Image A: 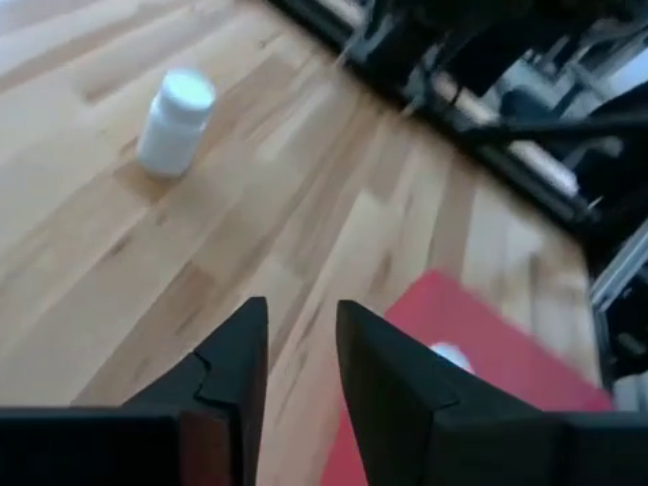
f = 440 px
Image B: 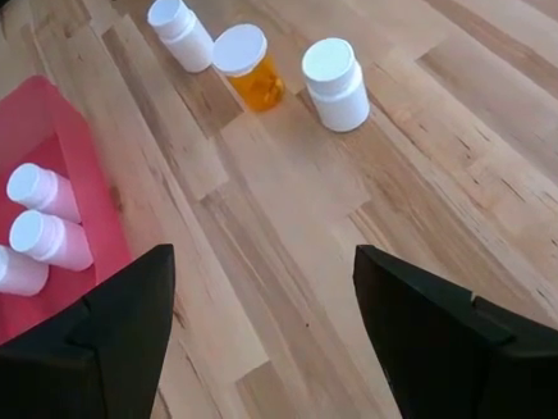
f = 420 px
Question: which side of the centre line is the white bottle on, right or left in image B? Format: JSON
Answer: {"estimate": "left"}

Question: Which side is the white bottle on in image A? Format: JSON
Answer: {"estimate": "left"}

